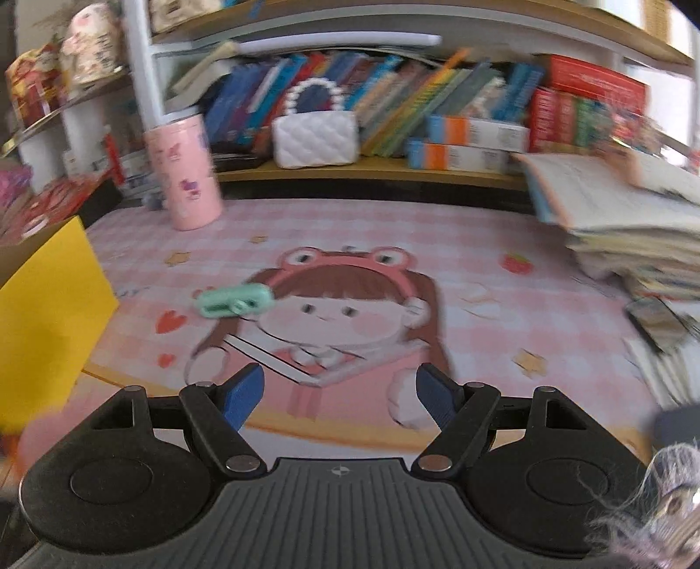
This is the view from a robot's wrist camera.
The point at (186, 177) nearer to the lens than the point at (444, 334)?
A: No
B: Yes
A
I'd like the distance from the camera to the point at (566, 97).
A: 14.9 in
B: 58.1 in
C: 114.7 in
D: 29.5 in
A
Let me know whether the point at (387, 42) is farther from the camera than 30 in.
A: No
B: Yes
A
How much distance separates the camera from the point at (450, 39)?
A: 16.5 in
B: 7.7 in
A
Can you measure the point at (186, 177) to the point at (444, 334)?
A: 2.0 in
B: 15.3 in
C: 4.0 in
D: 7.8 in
B
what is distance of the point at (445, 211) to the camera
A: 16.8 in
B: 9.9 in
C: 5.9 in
A
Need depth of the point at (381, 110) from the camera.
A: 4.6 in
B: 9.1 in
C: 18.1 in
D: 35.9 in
C
